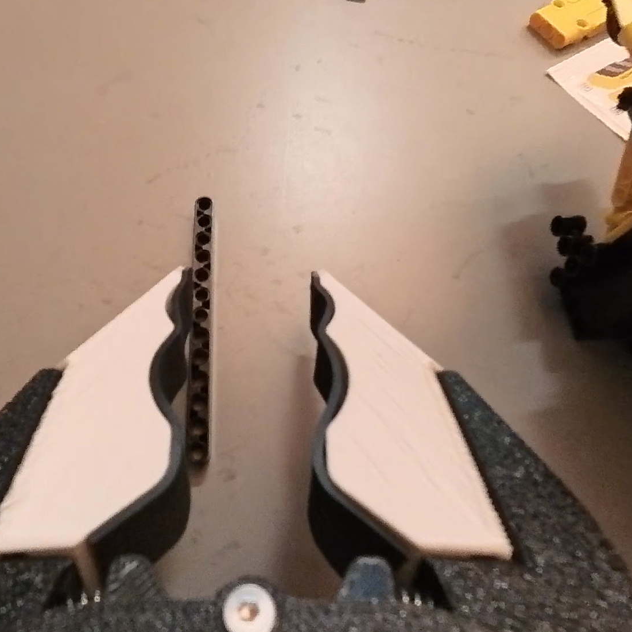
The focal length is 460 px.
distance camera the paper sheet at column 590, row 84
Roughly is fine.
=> 0.23 meters.
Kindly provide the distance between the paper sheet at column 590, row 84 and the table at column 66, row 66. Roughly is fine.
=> 0.25 meters.
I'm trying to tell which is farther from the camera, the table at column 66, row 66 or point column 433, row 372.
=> The table at column 66, row 66.
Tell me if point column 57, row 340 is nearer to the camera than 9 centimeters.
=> No.
